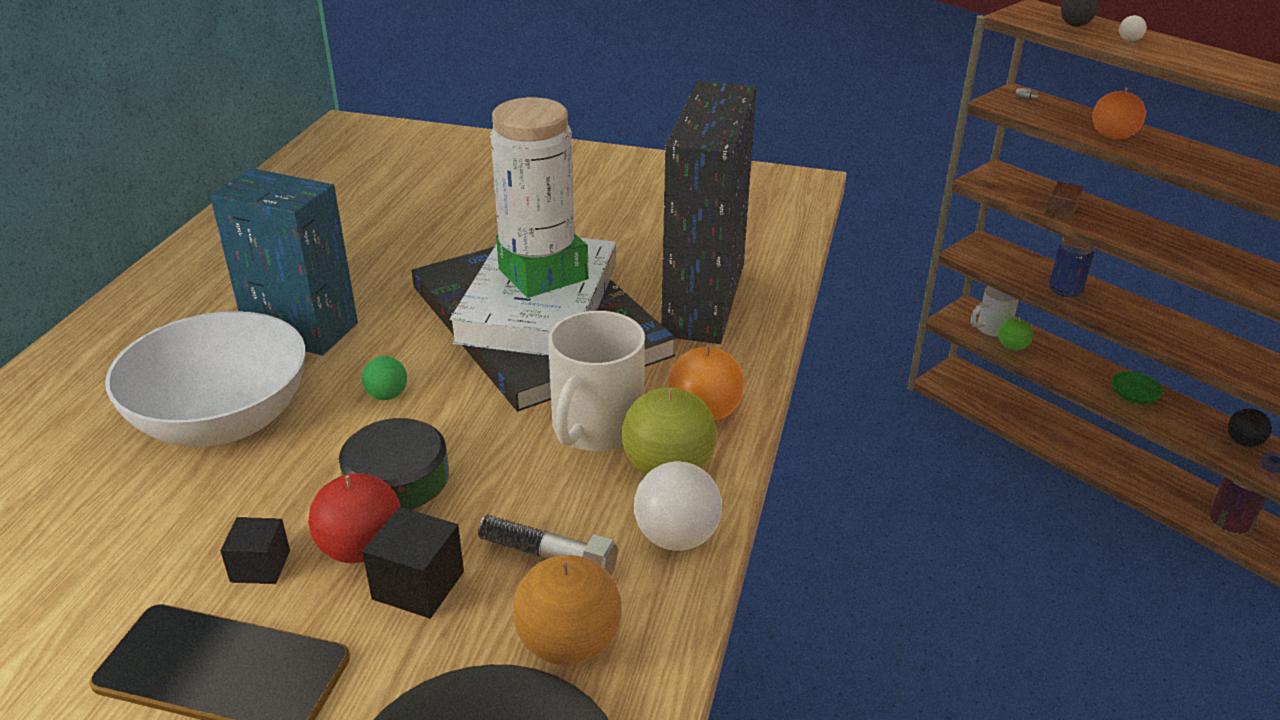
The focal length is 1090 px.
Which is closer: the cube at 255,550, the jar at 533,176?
The cube.
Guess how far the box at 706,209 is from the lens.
Approximately 38.4in.
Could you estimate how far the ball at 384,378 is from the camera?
Approximately 37.6in.
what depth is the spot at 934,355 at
Approximately 94.8in.
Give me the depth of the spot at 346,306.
Approximately 41.6in.
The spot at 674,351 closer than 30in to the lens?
No.
